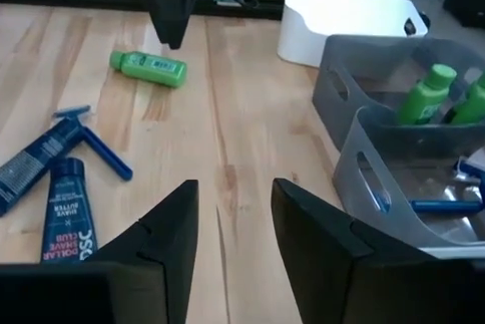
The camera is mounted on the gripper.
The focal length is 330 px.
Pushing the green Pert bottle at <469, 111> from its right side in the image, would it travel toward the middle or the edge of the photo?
the middle
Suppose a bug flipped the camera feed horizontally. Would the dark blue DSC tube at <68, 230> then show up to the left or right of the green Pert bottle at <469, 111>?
right
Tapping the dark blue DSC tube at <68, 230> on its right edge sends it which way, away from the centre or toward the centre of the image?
away from the centre
